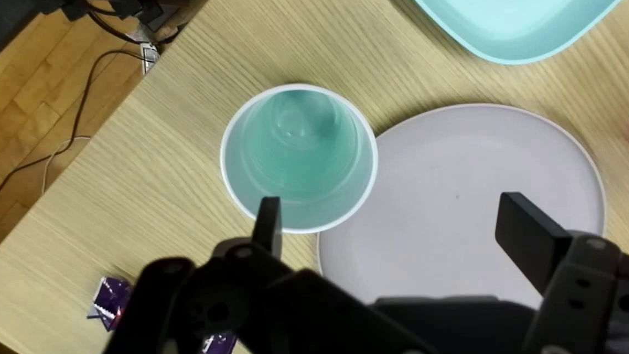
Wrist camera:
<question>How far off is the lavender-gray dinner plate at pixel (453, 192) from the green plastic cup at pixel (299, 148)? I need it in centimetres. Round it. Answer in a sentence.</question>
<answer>The distance is about 15 cm.</answer>
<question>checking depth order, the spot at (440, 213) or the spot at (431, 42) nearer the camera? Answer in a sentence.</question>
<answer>The spot at (431, 42) is in front.</answer>
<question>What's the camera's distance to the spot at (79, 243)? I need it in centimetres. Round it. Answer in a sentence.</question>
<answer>That's 40 cm.</answer>
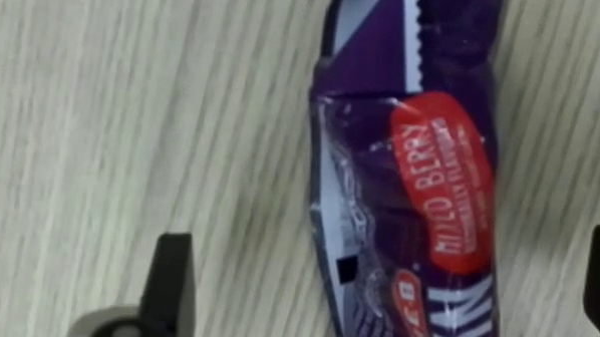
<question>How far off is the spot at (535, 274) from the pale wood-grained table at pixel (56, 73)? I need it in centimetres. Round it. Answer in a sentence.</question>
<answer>The distance is about 13 cm.</answer>
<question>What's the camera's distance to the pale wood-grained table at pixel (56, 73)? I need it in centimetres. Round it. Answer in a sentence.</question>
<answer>That's 18 cm.</answer>
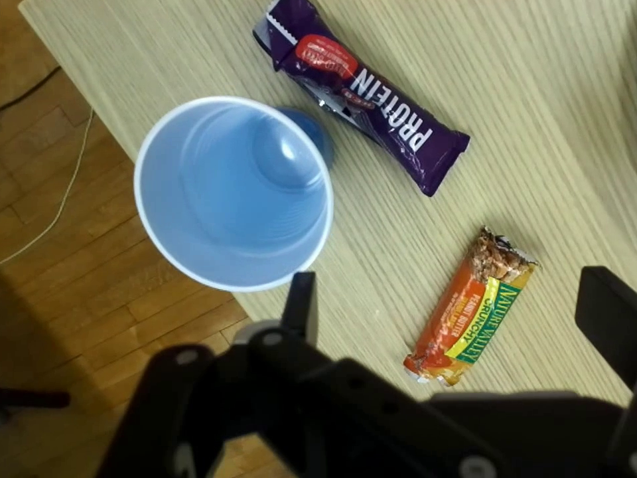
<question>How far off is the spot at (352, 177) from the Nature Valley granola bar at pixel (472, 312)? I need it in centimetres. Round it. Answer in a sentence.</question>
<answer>The distance is about 12 cm.</answer>
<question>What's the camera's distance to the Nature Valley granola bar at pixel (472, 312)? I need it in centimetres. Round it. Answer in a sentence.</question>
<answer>That's 32 cm.</answer>
